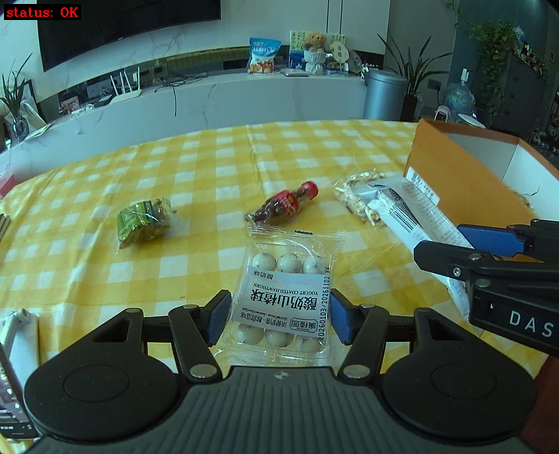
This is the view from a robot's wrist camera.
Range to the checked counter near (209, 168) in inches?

14.8 inches

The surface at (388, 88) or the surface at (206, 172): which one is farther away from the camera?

The surface at (388, 88)

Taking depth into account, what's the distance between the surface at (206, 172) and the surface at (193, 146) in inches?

4.1 inches

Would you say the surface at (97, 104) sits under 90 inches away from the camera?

Yes

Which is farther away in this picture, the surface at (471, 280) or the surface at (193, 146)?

The surface at (193, 146)

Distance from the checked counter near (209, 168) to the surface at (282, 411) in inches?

14.6 inches

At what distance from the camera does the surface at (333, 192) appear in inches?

13.1 inches

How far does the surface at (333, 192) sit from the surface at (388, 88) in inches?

52.3 inches

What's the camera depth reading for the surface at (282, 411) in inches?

1.9 inches

